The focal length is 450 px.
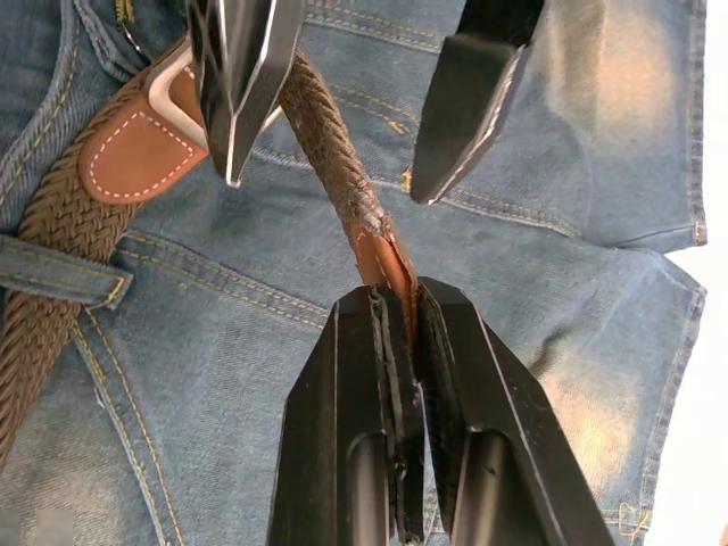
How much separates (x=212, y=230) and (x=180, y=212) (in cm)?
1.5

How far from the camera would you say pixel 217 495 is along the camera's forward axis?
0.201 meters

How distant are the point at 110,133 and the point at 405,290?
0.117 m

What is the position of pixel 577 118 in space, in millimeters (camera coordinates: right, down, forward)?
(157, -111, 327)

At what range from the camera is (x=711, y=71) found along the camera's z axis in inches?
16.19

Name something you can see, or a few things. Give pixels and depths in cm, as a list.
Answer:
- silver buckle (172, 96): 15.2 cm

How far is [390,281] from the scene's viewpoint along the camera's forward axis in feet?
0.313

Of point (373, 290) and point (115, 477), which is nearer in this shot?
point (373, 290)

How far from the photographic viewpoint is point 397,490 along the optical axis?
66mm

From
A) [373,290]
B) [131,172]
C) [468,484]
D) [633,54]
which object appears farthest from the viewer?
[633,54]

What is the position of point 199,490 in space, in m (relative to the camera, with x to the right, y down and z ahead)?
(-0.073, 0.098, 0.196)

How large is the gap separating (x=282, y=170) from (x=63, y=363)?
11.9cm

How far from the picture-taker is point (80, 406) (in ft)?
0.564

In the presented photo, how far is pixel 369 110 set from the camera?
235mm

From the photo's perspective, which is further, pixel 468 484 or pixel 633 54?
pixel 633 54

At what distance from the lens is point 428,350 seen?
0.078 metres

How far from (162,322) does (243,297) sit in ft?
0.116

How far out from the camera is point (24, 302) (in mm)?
146
